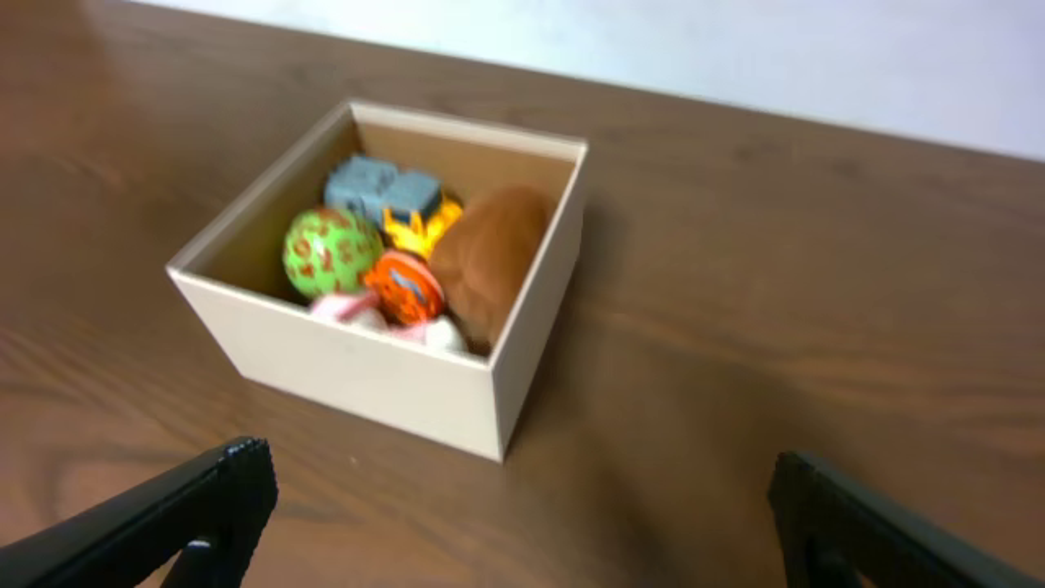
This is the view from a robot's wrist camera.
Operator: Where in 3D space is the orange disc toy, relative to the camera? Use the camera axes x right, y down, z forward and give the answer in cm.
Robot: (-7.3, -0.8, 33.0)
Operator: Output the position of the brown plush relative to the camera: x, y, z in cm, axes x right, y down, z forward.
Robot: (-2.0, -2.4, 32.1)
